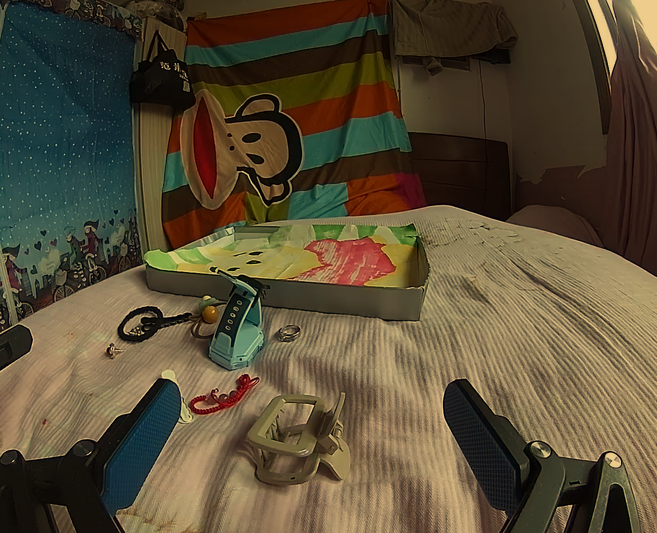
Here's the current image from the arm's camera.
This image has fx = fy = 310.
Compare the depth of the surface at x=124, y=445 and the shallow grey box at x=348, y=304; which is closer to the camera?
The surface at x=124, y=445 sits closer.
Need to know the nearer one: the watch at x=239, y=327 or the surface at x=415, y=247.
The watch at x=239, y=327 is nearer the lens.
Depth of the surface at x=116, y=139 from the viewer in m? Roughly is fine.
The depth is 0.98 m.
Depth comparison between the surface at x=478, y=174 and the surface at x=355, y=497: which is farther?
The surface at x=478, y=174 lies farther out.
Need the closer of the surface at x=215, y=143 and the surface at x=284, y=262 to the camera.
The surface at x=284, y=262.
